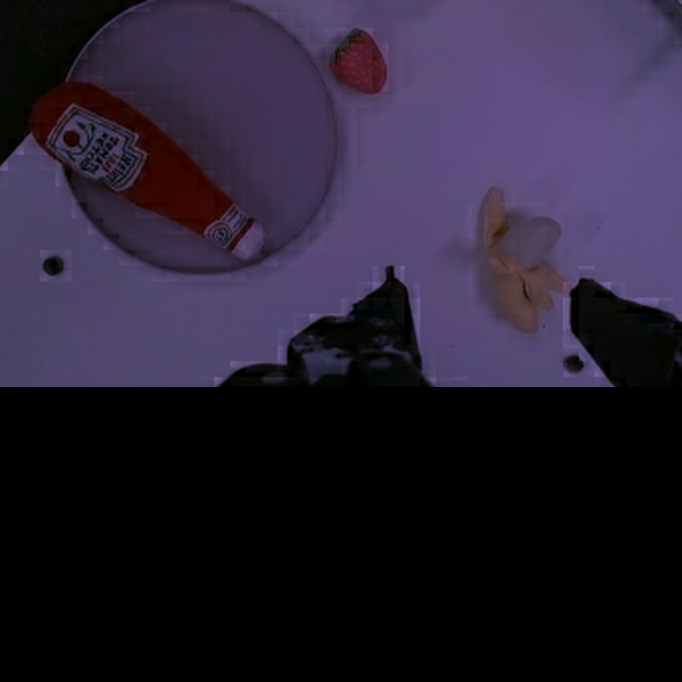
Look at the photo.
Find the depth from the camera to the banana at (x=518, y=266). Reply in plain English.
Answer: 20.9 inches or so.
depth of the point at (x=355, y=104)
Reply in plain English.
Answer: 21.7 inches from the camera.
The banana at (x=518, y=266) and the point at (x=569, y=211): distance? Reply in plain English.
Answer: Around 2.8 inches.
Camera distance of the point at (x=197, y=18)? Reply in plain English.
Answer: 21.4 inches.
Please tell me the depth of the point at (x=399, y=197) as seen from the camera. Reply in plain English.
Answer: Approximately 21.6 inches.
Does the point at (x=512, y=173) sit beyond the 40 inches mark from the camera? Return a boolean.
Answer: False
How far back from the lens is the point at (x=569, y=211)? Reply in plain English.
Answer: 21.3 inches, roughly.
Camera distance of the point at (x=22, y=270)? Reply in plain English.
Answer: Approximately 22.2 inches.
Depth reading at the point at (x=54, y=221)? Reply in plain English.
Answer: Close to 22.2 inches.
